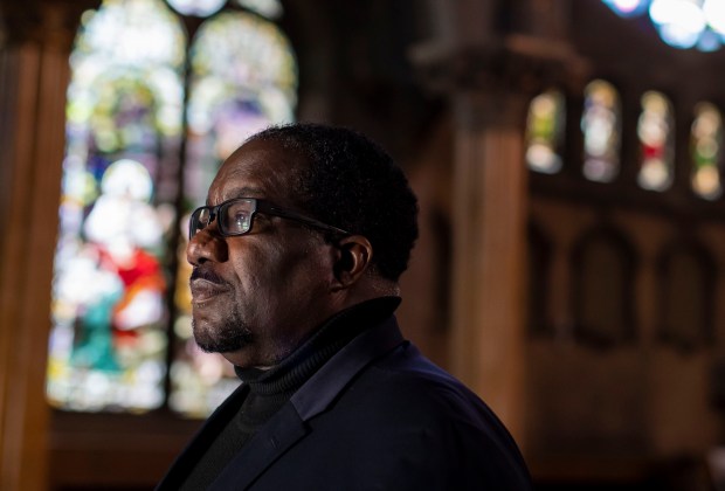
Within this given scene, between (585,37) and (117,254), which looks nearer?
(117,254)

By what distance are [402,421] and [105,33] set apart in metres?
8.80

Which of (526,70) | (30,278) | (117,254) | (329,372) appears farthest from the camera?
(117,254)

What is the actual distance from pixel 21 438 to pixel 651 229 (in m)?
7.40

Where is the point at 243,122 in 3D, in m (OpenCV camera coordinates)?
(-0.97, -1.01, 10.20)

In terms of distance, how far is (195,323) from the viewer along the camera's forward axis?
1.55 metres

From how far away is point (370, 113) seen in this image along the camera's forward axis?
34.1 ft

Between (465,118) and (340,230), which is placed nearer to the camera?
(340,230)

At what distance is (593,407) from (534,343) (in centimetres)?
92

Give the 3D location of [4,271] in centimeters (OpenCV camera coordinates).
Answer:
(-183, 13, 640)

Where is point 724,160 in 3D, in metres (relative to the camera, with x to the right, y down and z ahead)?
(3.65, -0.85, 12.60)

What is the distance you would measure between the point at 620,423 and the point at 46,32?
23.1 ft

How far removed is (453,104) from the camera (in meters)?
8.18

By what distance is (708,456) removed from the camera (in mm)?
10953

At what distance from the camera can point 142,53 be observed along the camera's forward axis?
387 inches

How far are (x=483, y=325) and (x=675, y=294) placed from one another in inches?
199

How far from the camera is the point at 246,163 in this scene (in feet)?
5.05

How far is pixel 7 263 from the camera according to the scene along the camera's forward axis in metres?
6.40

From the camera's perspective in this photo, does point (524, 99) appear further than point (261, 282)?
Yes

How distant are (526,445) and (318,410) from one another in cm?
965

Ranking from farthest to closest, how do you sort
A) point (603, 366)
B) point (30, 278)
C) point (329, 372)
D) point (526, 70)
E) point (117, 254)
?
point (603, 366) → point (117, 254) → point (526, 70) → point (30, 278) → point (329, 372)

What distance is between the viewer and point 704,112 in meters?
12.6

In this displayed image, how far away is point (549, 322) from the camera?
444 inches
